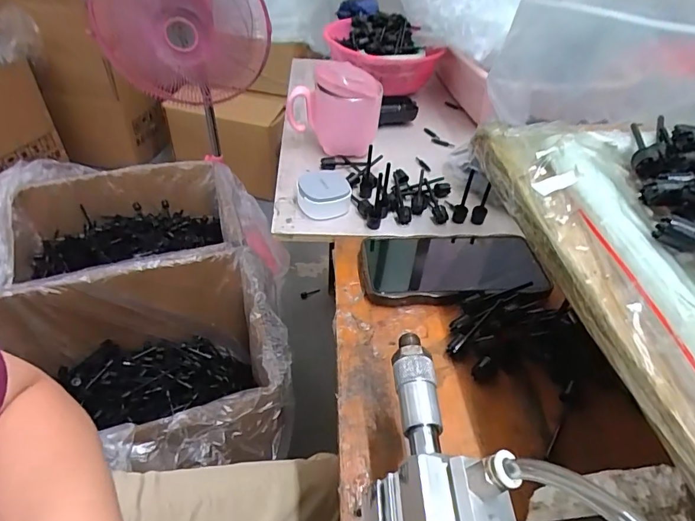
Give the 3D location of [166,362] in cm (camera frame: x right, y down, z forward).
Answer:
(-34.7, 19.5, 84.6)

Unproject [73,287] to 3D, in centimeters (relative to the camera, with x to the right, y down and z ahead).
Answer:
(-45.2, 4.5, 72.9)

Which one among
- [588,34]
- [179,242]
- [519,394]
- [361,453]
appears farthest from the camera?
[179,242]

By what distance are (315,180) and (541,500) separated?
0.37 meters

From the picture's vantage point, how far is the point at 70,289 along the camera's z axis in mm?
727

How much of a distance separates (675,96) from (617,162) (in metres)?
0.43

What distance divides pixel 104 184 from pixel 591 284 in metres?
1.04

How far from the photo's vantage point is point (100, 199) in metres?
1.01

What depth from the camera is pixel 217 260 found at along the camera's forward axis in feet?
2.60

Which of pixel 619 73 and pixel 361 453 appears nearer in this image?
pixel 361 453

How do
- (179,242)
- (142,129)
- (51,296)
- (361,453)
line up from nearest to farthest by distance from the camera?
1. (361,453)
2. (51,296)
3. (179,242)
4. (142,129)

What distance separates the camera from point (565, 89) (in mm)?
517

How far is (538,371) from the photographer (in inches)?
13.00

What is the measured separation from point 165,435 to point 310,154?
403mm

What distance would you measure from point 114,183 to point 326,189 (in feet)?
2.49

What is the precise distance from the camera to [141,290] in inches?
30.12

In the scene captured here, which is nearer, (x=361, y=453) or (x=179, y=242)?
(x=361, y=453)

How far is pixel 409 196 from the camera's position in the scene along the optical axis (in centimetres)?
49.7

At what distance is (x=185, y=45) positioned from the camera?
35.11 inches

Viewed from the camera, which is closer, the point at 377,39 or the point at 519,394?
the point at 519,394

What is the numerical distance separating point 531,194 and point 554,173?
0.068 ft

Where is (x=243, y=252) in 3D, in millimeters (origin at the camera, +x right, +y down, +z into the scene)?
(-189, -14, 799)

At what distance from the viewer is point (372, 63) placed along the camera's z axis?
616 mm
